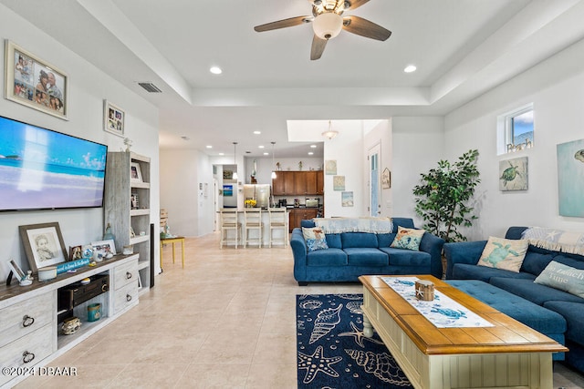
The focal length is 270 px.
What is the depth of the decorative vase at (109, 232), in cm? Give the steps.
Endpoints: (108, 222), (108, 240)
Real size ≈ 20.5 cm
Size in the image = 240 - 222 = 18 px
Depth = focal length × real size / size in the image = 270 × 20.5 / 18 = 307.5 cm
